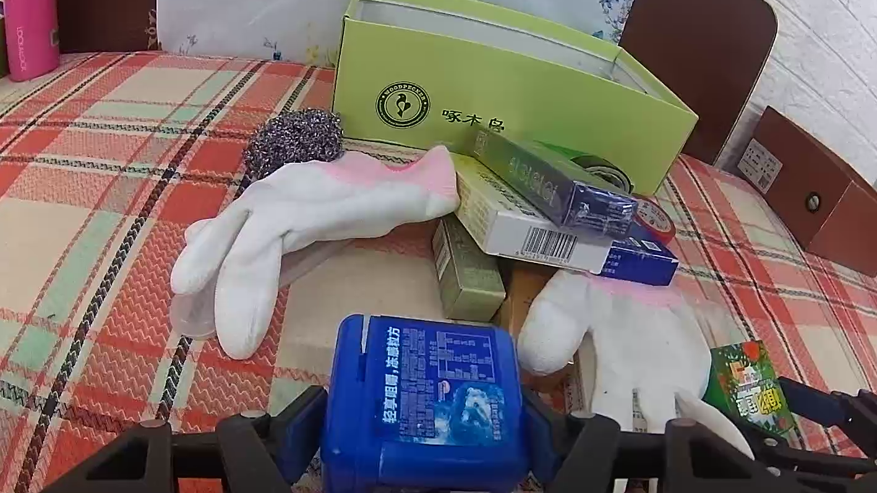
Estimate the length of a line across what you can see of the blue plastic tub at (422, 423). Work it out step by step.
True size ≈ 5.3 cm
Opposite edges: (326, 416), (521, 421)
Apparent size = sqrt((521 - 326)^2 + (421 - 416)^2) = 195 px
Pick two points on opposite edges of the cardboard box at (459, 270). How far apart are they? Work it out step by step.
True size ≈ 3.0 cm
Opposite edges: (437, 275), (496, 262)
Apparent size = sqrt((496 - 437)^2 + (275 - 262)^2) = 60 px
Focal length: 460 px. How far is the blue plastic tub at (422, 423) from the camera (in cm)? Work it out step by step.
Distance from the camera = focal length * true size / apparent size = 460 * 5.3 / 195 = 12.5 cm
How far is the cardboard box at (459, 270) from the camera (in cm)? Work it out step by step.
Distance from the camera = focal length * true size / apparent size = 460 * 3.0 / 60 = 23.0 cm
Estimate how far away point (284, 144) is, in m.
0.23
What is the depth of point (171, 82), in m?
0.33
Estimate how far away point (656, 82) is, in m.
0.35
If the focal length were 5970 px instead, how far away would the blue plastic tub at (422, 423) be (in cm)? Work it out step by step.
Distance from the camera = focal length * true size / apparent size = 5970 * 5.3 / 195 = 162.3 cm
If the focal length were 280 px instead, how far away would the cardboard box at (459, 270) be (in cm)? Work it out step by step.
Distance from the camera = focal length * true size / apparent size = 280 * 3.0 / 60 = 14.0 cm
